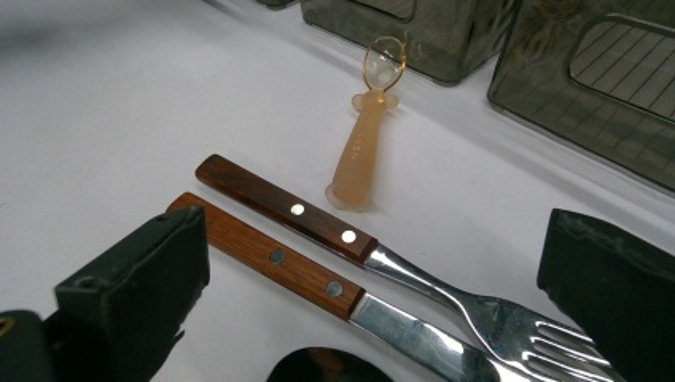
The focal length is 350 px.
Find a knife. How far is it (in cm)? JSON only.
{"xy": [451, 357], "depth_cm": 11.6}
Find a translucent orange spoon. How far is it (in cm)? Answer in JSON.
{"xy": [347, 191], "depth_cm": 15.7}
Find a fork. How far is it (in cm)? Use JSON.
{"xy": [535, 344], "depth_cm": 11.8}
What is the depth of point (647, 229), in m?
0.14
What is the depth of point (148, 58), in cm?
26.8
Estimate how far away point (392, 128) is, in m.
0.20
